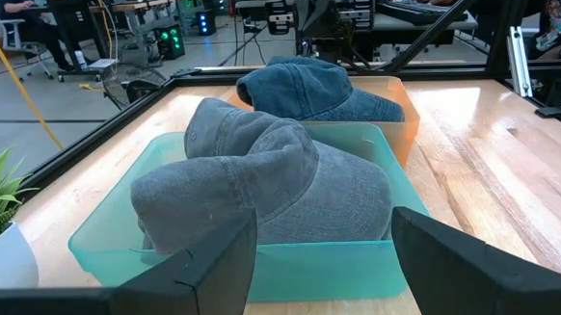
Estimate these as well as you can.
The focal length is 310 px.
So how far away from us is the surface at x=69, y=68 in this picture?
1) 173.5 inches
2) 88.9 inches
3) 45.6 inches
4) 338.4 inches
1)
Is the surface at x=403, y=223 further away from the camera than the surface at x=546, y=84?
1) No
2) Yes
1)
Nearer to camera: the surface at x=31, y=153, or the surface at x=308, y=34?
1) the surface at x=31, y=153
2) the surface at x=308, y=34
2)
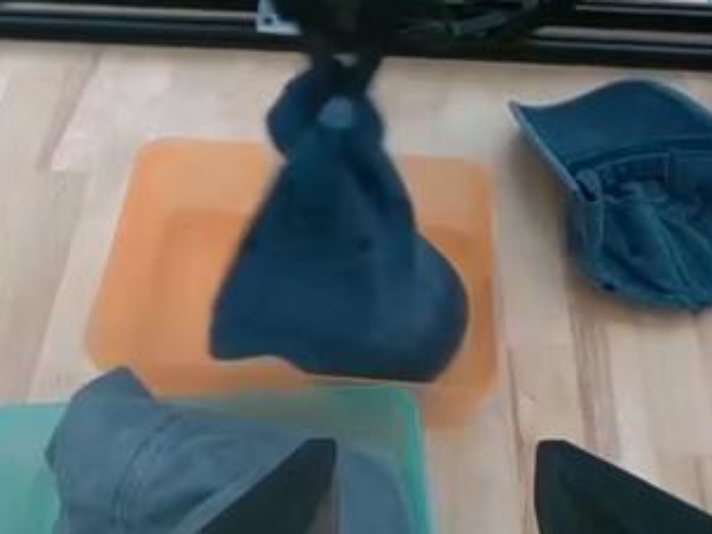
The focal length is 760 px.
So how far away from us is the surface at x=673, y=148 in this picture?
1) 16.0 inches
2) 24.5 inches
2)
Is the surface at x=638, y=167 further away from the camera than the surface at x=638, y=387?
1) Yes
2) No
1)
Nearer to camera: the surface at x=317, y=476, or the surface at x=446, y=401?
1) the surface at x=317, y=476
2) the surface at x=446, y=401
1)
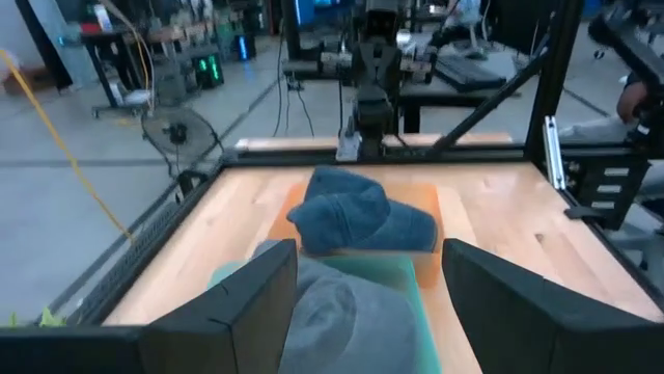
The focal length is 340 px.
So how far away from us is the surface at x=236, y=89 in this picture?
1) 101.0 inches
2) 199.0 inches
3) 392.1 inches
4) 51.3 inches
2)
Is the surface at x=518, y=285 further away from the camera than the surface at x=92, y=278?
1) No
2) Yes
1)
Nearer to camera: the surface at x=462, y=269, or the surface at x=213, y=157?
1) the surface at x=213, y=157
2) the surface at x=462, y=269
2)
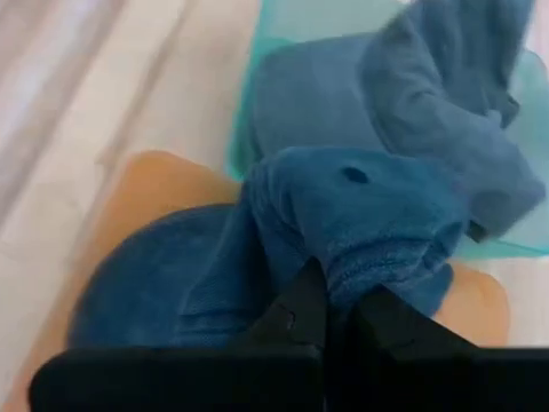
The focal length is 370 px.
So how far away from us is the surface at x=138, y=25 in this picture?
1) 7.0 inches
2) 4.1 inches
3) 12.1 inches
3)
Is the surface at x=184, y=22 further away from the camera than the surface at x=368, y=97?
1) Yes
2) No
1)
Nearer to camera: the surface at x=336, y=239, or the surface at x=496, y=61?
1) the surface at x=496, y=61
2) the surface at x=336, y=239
2)
